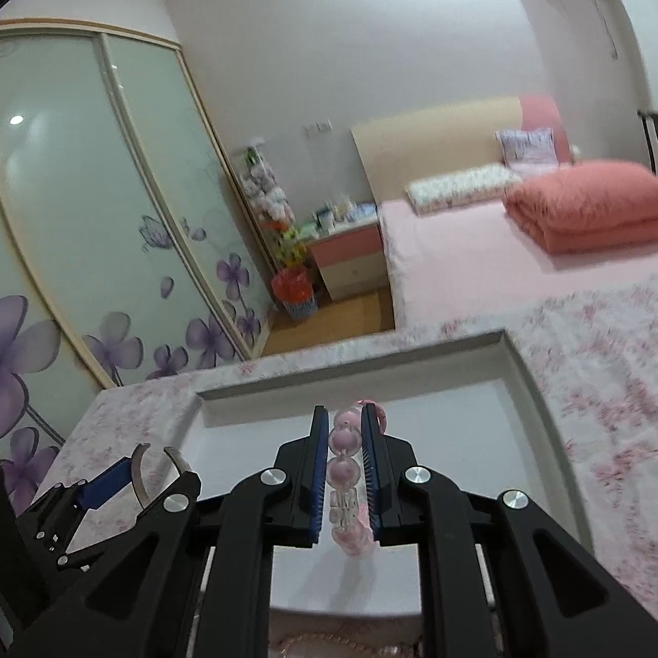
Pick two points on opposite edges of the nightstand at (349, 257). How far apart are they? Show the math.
Actual size ≈ 43.5 cm
Edges: (341, 228), (360, 293)
Size in the image = √((360 − 341)² + (293 − 228)²) = 68 px
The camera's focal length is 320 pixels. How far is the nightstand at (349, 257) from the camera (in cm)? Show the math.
Distance from the camera = focal length × actual size / size in the image = 320 × 43.5 / 68 = 204.7 cm
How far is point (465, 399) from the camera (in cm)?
24.9
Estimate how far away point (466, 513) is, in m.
0.061
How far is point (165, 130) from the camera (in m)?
1.293
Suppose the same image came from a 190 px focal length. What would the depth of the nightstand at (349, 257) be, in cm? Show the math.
Distance from the camera = focal length × actual size / size in the image = 190 × 43.5 / 68 = 121.5 cm
